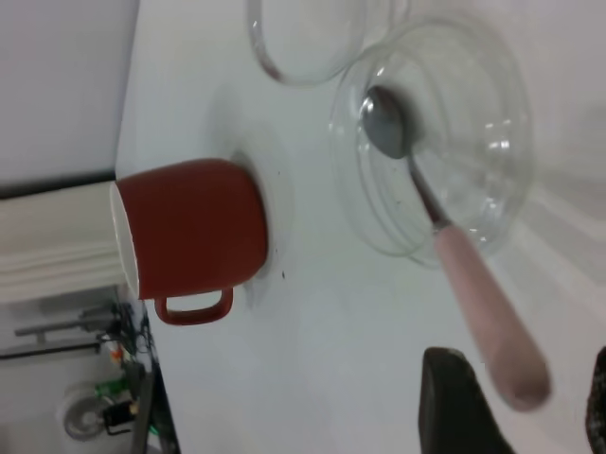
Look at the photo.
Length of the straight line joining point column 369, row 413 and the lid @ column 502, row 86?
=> I get 188 mm.
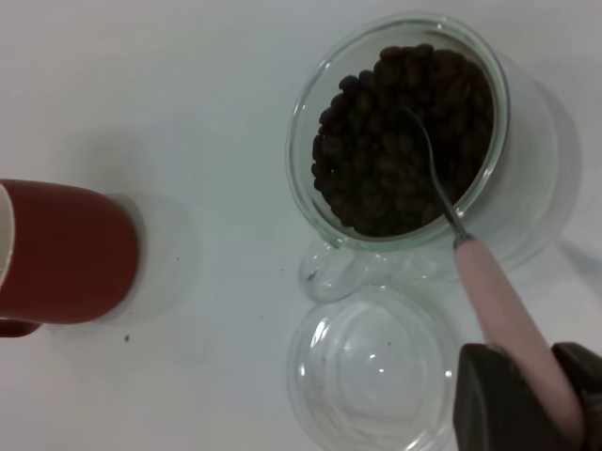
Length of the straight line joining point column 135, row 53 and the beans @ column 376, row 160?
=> I get 276 mm.
